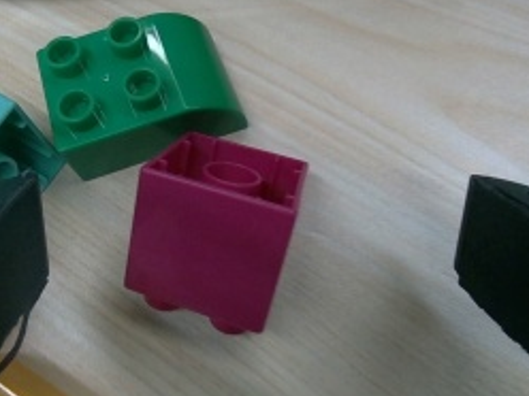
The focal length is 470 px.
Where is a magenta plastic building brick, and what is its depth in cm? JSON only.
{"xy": [218, 196], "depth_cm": 7.6}
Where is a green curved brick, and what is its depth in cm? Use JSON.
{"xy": [133, 77], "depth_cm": 11.2}
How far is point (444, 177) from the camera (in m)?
0.119
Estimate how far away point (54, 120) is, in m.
0.111
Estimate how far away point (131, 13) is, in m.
0.150
